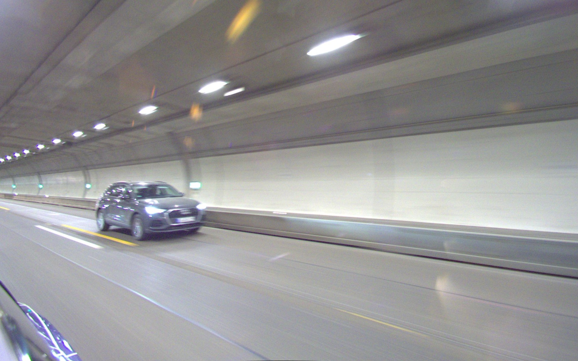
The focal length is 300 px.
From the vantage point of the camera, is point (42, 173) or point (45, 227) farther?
point (42, 173)

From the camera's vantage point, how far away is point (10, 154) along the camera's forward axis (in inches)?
1373

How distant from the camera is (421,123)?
400 inches

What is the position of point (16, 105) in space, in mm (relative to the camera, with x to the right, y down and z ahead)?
(-12877, -3477, 14431)

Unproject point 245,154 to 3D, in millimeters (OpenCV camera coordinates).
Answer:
(-2070, -1315, 15995)

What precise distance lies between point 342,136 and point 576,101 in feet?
22.3

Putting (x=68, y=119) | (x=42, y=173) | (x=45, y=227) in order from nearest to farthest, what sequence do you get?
(x=45, y=227), (x=68, y=119), (x=42, y=173)

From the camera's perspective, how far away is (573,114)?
7838 mm

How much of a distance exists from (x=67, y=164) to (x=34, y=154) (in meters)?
3.38

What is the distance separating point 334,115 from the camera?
1191 cm

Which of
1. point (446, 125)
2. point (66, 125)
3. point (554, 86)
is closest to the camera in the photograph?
point (554, 86)

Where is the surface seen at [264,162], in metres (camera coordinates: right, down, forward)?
(-1.00, -0.84, 15.26)

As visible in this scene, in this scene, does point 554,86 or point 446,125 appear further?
point 446,125

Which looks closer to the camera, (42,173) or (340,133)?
(340,133)

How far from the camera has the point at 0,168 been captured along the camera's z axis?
183ft

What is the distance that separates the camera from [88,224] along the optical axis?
442 inches

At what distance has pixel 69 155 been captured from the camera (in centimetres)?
3234

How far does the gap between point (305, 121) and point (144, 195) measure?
6912mm

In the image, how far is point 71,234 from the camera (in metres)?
9.06

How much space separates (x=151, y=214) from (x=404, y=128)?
889 centimetres

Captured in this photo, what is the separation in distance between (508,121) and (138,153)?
23.0m

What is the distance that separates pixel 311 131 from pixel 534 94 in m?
7.39

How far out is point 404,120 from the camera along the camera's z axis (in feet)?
34.3
